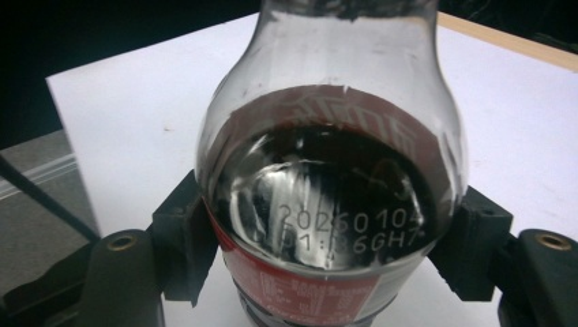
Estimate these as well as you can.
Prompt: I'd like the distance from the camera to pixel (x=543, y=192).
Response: 9 inches

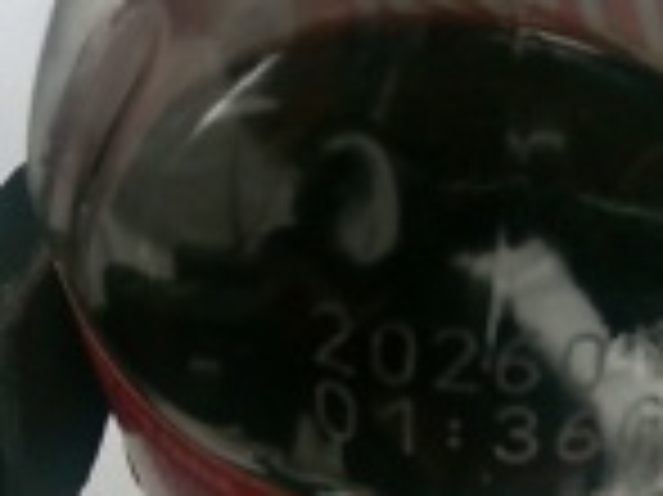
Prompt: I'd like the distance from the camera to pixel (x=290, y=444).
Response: 3 inches

